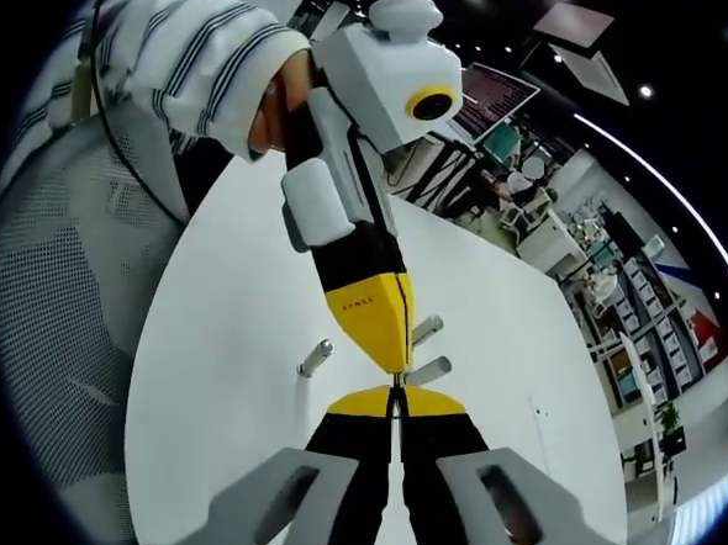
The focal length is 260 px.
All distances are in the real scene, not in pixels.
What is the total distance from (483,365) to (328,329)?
0.254 m

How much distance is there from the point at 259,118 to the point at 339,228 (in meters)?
0.092

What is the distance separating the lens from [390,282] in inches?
4.05

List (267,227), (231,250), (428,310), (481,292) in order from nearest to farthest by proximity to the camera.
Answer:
(231,250), (267,227), (428,310), (481,292)

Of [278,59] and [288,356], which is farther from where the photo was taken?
[288,356]

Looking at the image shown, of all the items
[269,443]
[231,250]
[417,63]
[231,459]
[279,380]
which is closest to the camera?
[417,63]

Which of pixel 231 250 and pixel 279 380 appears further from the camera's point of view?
pixel 231 250

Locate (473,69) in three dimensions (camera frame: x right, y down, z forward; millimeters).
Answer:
(329, -645, 584)

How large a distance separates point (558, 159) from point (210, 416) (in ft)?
21.518

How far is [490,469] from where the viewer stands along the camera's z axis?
0.046 meters

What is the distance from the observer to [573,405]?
42.0 centimetres

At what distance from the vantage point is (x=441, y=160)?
2.491ft

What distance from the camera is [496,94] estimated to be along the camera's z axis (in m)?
0.487

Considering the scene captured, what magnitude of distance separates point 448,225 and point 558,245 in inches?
117.02

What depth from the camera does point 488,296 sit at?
498 millimetres

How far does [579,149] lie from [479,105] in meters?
6.051

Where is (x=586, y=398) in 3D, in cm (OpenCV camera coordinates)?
(62.2, 36.5, 47.0)

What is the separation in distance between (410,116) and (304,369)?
0.222 meters

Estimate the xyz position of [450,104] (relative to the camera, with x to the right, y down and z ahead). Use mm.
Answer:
(45, -92, 114)

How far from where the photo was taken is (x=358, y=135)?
0.134 m

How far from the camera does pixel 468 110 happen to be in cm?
55.4

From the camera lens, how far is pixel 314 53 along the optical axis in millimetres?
94

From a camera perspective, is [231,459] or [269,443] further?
[269,443]
